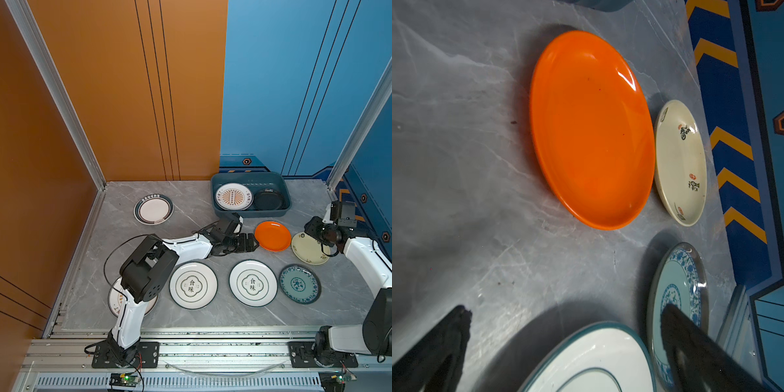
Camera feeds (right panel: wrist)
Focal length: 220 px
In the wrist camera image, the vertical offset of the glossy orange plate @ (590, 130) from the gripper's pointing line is 4.6 cm up.
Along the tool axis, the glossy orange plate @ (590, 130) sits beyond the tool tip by 13.6 cm.
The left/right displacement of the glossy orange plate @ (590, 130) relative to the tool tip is 2.5 cm to the right.
